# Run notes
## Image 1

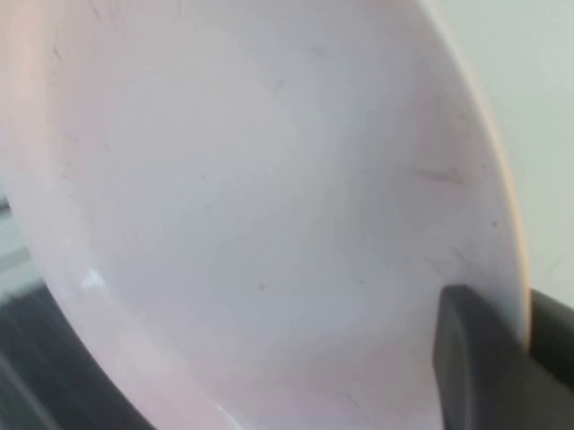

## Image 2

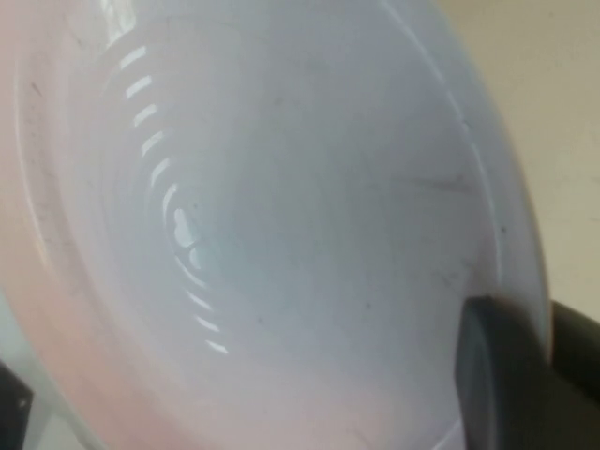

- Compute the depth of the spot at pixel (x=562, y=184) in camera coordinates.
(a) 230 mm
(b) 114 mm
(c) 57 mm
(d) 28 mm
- (a) 230 mm
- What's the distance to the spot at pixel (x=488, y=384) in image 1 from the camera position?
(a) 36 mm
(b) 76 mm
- (b) 76 mm
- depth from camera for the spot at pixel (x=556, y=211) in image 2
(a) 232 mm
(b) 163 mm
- (a) 232 mm
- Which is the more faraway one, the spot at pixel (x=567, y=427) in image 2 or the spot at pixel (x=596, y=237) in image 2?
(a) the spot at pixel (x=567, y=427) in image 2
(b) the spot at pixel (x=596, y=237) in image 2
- (b) the spot at pixel (x=596, y=237) in image 2
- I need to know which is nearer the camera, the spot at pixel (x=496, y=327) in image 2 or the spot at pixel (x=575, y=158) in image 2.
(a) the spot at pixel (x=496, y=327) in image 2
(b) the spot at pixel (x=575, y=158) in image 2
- (a) the spot at pixel (x=496, y=327) in image 2
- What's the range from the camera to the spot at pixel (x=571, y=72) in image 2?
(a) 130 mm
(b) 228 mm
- (b) 228 mm
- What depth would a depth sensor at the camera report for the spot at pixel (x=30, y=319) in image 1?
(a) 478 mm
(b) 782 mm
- (a) 478 mm
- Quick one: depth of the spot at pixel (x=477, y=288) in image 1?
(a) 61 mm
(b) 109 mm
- (b) 109 mm
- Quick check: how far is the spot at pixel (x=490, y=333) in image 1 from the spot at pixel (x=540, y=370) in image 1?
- 13 mm
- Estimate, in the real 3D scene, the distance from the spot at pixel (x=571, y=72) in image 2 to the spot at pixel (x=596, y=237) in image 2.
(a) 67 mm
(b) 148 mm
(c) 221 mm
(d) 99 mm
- (a) 67 mm
